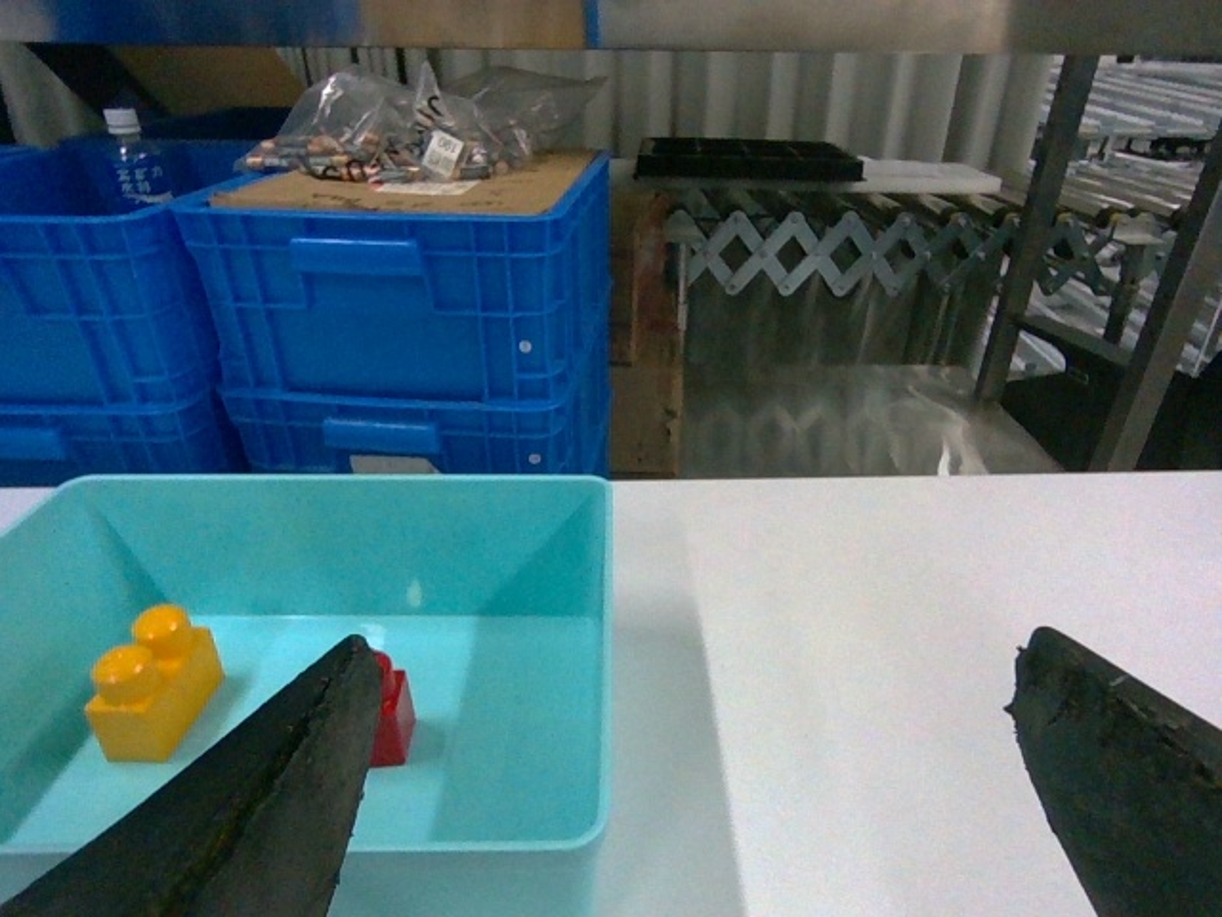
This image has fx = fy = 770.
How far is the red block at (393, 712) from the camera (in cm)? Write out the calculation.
True size ≈ 4.9 cm
Edges: (392, 765), (395, 670)
Apparent size = √((395 − 392)² + (765 − 670)²) = 95 px
Distance = focal length × true size / apparent size = 770 × 4.9 / 95 = 39.7 cm
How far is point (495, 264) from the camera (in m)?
0.610
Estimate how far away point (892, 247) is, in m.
1.556
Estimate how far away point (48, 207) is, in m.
0.891
